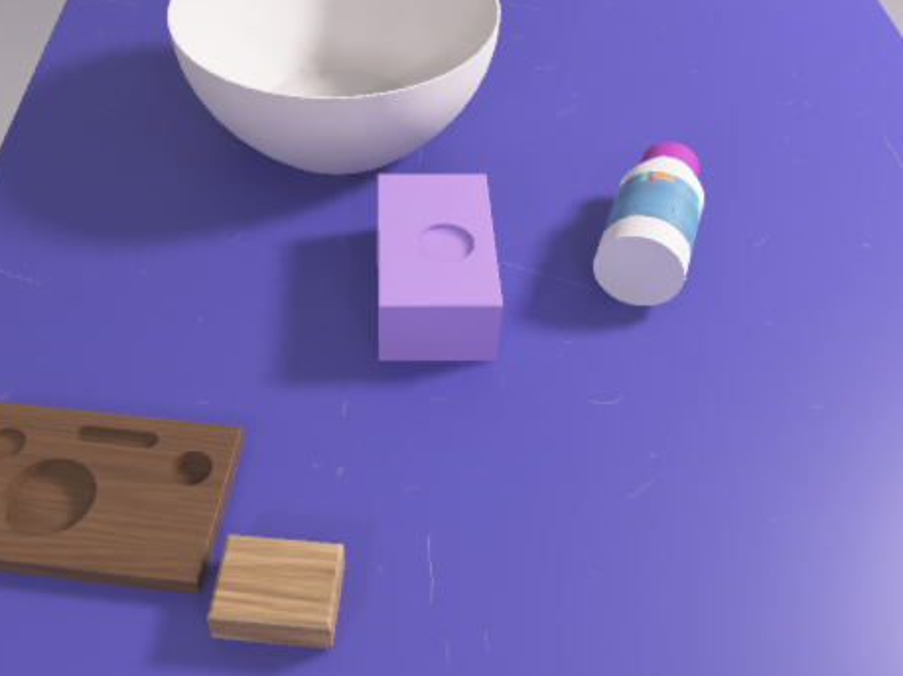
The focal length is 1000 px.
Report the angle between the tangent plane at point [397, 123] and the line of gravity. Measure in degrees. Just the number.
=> 15
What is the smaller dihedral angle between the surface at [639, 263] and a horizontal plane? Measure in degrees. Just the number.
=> 90
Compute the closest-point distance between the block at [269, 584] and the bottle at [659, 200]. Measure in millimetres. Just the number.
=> 188
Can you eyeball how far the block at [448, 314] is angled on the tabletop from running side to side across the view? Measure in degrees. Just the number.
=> 87
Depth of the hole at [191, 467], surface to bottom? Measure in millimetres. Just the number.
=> 8
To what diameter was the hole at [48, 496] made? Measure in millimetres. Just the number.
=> 37
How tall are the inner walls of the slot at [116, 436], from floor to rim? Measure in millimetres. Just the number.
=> 4
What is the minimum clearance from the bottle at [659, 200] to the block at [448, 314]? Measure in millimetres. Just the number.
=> 48
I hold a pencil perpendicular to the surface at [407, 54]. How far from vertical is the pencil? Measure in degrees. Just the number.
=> 50
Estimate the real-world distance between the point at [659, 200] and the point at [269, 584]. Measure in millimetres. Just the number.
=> 254
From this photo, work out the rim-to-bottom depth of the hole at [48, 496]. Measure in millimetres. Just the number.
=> 8
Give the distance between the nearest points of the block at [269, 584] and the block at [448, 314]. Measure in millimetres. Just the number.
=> 106
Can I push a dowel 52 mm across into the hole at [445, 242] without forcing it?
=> No
